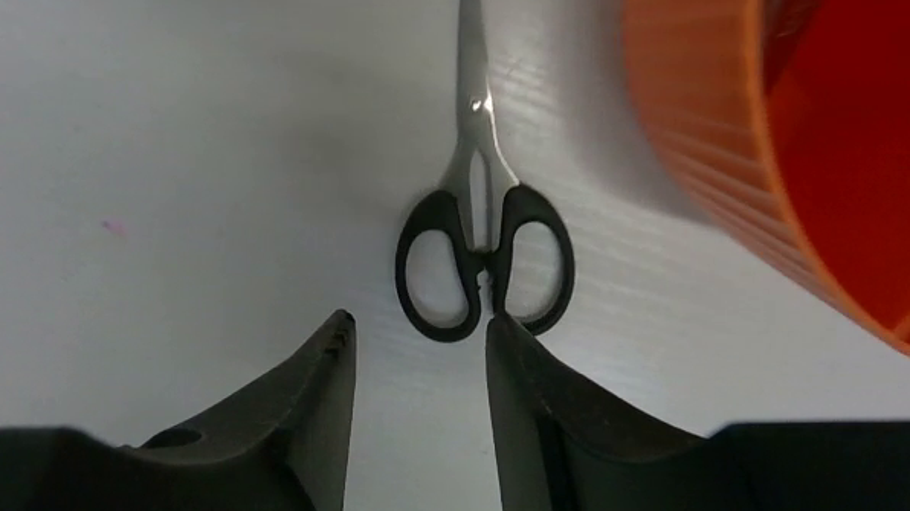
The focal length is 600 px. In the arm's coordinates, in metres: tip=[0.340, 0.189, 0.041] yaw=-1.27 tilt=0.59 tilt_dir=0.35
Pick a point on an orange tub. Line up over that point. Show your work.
Orange tub: pixel (758, 60)
Where the gripper would land: (427, 259)
Error right in the image ≈ 0.058 m
Error up in the image ≈ 0.062 m
Image right, in the arm's axes = (cos(yaw), sin(yaw)) = (cos(-1.27), sin(-1.27)) = (0.296, -0.955)
Image up, in the arm's axes = (-sin(yaw), cos(yaw)) = (0.955, 0.296)
Move = error right · image right + error up · image up = 0.058 · (0.296, -0.955) + 0.062 · (0.955, 0.296) = (0.076, -0.037) m
Target = tip + move = (0.340, 0.189) + (0.076, -0.037) = (0.416, 0.152) m
Distance to move = √(0.076² + (-0.037)²) = 0.085 m
Lined up before moving (within 0.02 m)? 0.085 ≥ 0.02, so no
